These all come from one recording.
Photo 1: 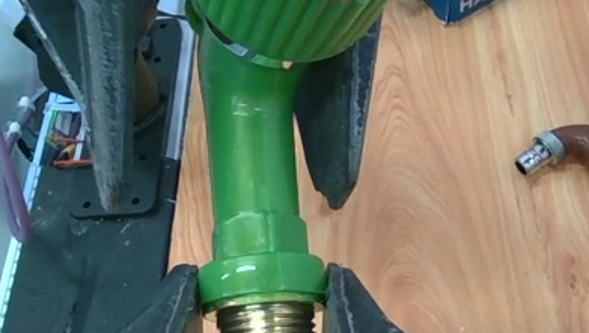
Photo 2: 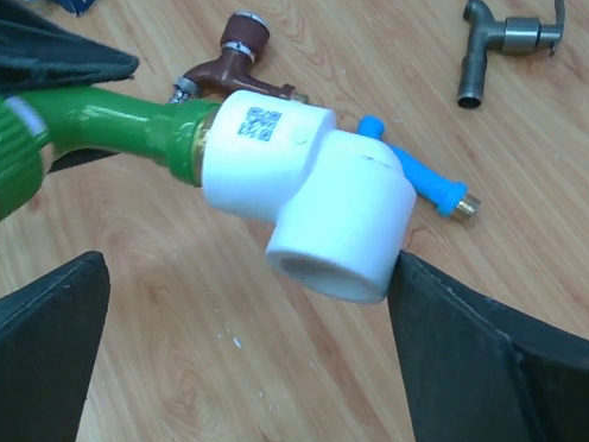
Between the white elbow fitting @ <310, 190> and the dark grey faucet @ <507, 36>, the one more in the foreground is the white elbow fitting.
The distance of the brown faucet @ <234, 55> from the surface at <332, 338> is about 236mm.
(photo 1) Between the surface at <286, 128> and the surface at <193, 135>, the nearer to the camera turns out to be the surface at <286, 128>.
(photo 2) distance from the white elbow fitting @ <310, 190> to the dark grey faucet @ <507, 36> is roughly 368mm
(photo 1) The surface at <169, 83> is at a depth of 547mm.
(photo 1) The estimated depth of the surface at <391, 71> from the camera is 521mm.
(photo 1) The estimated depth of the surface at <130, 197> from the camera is 486mm.
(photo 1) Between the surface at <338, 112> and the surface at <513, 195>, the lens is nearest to the surface at <338, 112>.
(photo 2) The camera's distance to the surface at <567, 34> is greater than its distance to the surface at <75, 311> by 340mm.
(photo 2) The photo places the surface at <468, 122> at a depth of 427mm.
